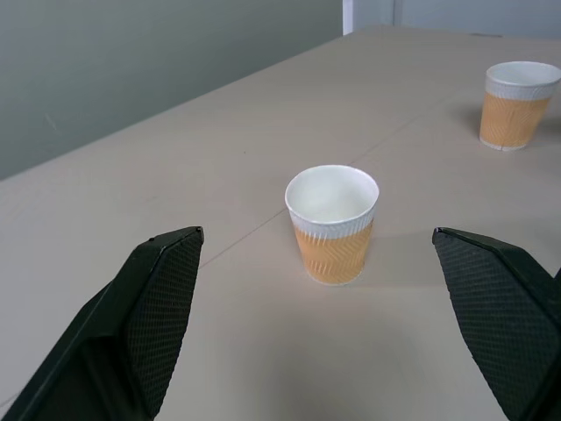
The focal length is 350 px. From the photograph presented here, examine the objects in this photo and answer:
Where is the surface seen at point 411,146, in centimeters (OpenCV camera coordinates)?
(17.0, -8.4, 44.3)

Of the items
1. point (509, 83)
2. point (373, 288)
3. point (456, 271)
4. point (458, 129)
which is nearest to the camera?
point (456, 271)

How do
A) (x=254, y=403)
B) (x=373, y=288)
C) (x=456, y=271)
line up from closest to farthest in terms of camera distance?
(x=456, y=271), (x=254, y=403), (x=373, y=288)

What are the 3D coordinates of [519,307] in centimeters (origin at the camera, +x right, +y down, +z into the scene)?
(4.7, 1.9, 6.7)

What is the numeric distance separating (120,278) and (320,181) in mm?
230

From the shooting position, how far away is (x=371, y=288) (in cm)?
29.2

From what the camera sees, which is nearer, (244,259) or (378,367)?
(378,367)

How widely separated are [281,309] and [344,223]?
0.334ft

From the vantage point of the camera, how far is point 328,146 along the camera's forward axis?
0.474 metres

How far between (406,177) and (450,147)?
85 mm

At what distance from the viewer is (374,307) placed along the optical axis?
0.914 feet

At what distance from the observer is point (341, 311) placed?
0.279 meters

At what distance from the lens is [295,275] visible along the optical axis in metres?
0.311

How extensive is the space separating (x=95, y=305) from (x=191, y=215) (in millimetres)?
342

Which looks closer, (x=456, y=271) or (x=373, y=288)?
(x=456, y=271)

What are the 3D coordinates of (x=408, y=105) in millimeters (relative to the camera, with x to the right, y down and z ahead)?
(199, -164, 528)

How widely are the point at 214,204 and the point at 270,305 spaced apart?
162mm

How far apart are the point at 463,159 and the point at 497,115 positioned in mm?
58

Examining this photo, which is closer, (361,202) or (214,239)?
(361,202)

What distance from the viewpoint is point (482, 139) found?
422 mm

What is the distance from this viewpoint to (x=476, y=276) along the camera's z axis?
82 mm

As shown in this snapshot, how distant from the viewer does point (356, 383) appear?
0.771 feet

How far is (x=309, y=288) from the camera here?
299mm
